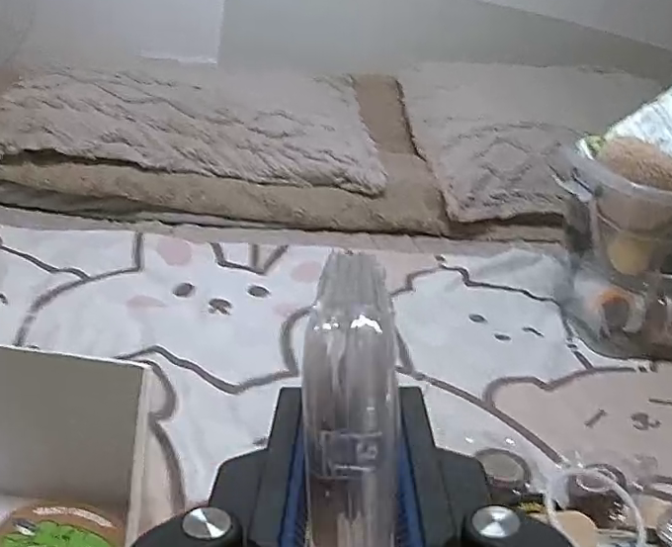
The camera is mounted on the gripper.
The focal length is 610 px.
- Find how much deeper the spot at (101, 156) is than the spot at (201, 449) in this image. (in centimeters) Reply in plain English.
- 38.3 cm more distance.
- Distance of the spot at (101, 156) relative to the spot at (201, 449)? (in centimeters) Reply in plain English.
- That's roughly 54.2 cm.
- Tell me the distance between the camera and the spot at (451, 110). (in centimeters) Reply in plain English.
- Somewhere near 109.0 cm.
- How far does the spot at (540, 308) lie from the point of view of this shot? (in centimeters) Reply in plain English.
- Estimated at 73.6 cm.
- Depth estimate for the spot at (666, 31), please. (in centimeters) Reply in plain English.
- Its depth is about 134.6 cm.
- Give me the range from the camera to the spot at (377, 89). (in centimeters) Reply in plain English.
- The spot at (377, 89) sits about 119.2 cm away.
- Could you work out the distance between the spot at (540, 308) and the spot at (451, 110)? (in centimeters) Reply in plain English.
- roughly 49.8 cm
- Depth reading at the spot at (626, 258)? (in centimeters) Reply in plain English.
- 64.5 cm.
